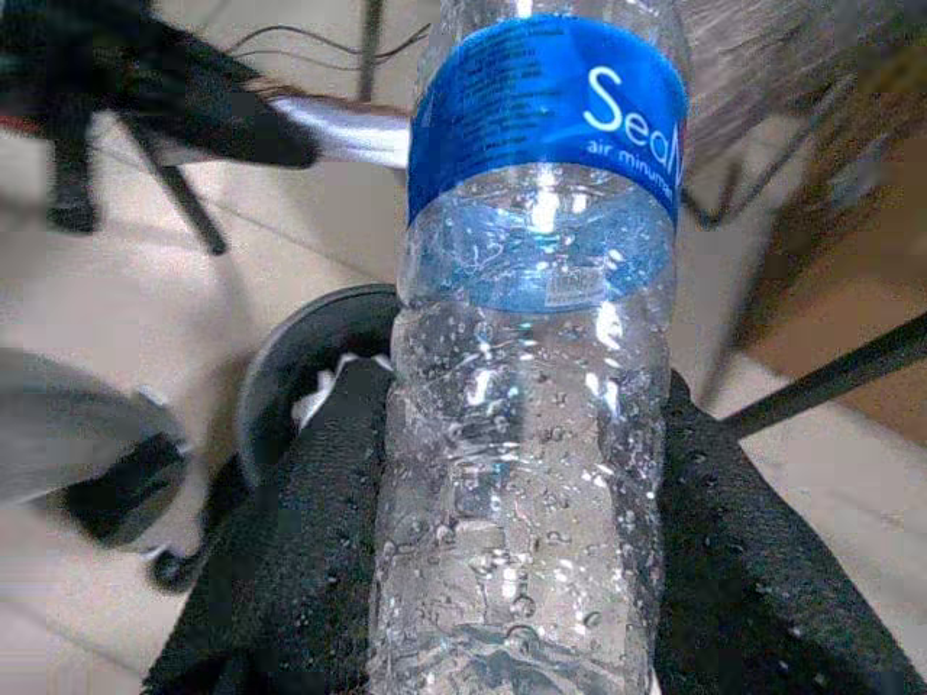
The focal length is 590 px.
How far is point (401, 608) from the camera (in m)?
0.07
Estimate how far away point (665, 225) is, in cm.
8.8
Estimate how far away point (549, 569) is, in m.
0.06
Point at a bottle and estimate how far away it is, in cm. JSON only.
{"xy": [527, 362], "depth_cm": 7.4}
